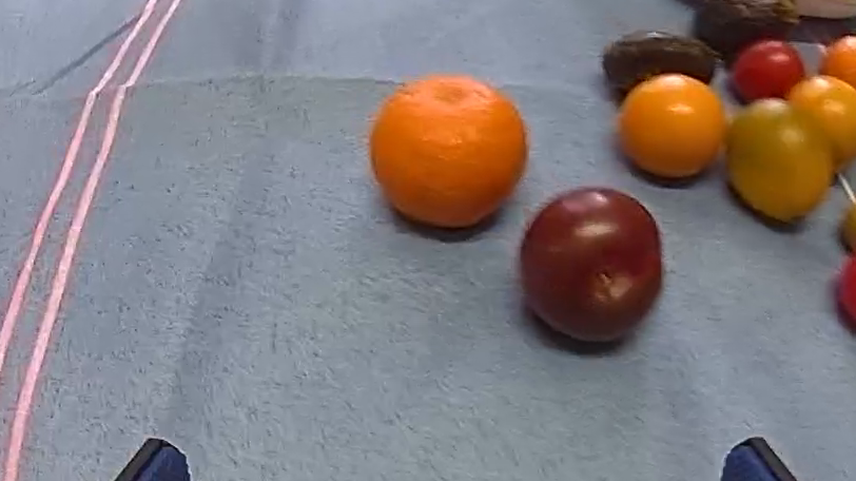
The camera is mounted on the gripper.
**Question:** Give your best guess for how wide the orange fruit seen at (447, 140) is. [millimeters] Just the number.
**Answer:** 43

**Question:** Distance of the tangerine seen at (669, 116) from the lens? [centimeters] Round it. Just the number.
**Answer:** 19

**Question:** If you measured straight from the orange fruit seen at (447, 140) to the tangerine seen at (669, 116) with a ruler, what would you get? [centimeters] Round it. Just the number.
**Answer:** 8

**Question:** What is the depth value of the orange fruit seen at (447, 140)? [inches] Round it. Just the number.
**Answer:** 7

